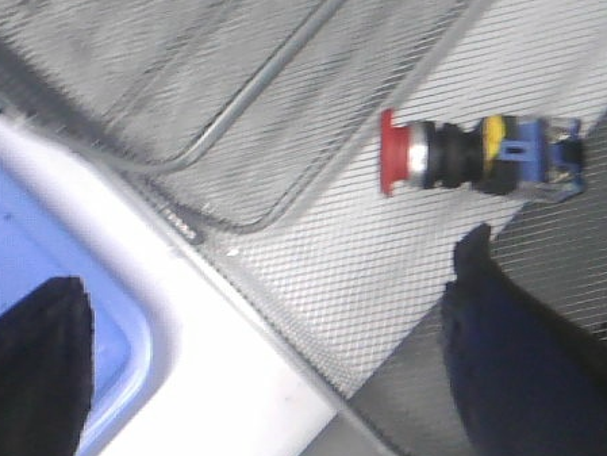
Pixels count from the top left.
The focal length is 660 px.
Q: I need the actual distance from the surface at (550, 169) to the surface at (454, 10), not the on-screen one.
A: 13.9 cm
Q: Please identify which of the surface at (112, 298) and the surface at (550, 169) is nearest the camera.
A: the surface at (550, 169)
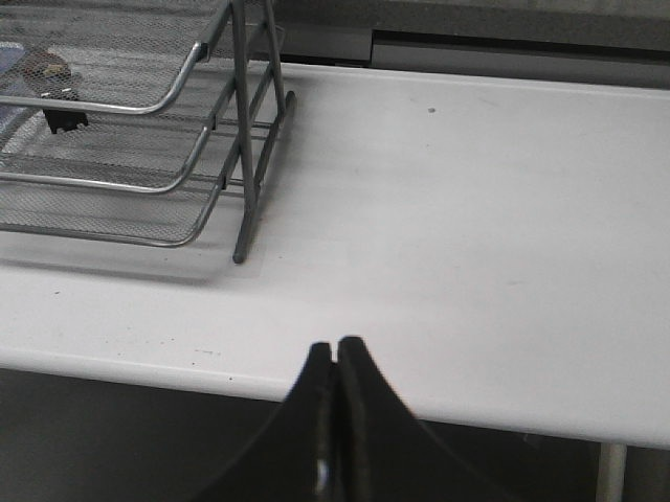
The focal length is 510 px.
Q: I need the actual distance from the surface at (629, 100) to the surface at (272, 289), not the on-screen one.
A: 51.2 cm
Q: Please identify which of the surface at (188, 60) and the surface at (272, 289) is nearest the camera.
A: the surface at (188, 60)
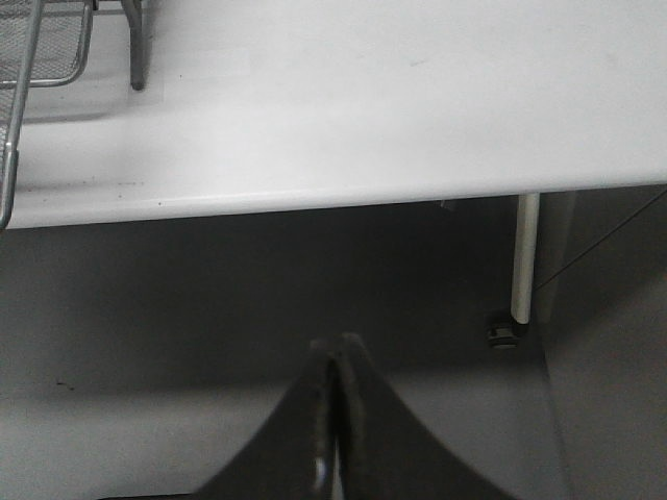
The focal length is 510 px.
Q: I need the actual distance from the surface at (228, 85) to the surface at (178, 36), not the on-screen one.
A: 7.1 cm
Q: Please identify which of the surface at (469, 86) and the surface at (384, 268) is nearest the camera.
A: the surface at (469, 86)
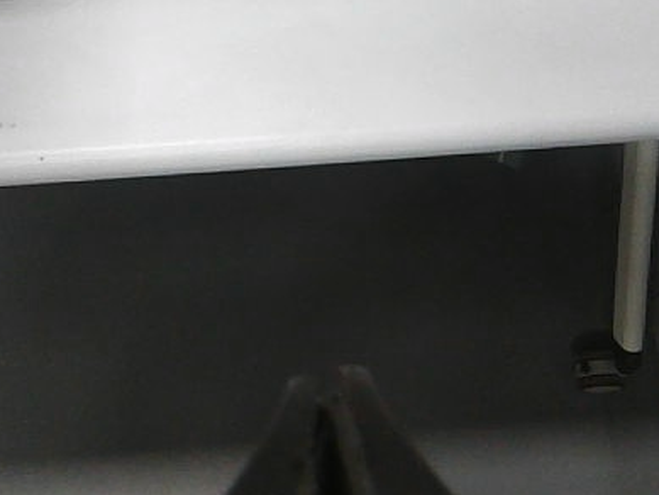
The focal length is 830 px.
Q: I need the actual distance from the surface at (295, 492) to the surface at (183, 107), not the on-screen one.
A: 35.0 cm
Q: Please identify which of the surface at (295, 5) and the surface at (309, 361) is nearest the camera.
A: the surface at (295, 5)
